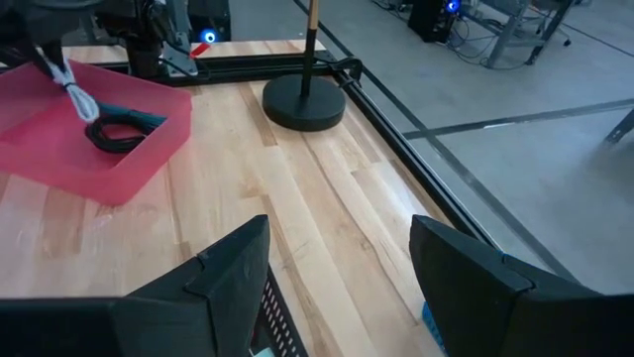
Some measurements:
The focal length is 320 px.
How far do I need to slide sideways to line up with the bin located at (135, 175)? Measure in inches. Roughly is fine. Number only. Positive means right. -9
depth from camera for the bin located at (135, 175)
Measure in inches. Roughly is fine. Number only. 16
